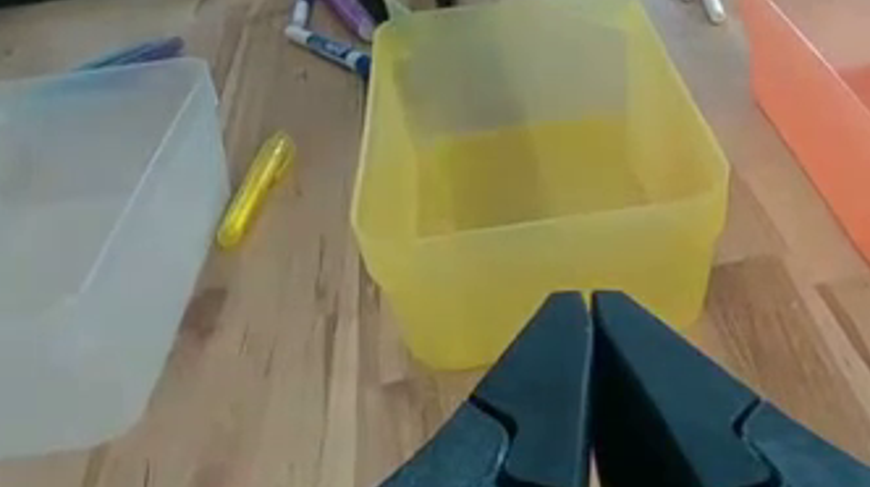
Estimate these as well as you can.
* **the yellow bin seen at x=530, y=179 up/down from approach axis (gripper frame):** 0.09 metres down
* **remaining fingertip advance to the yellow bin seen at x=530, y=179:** 0.29 metres
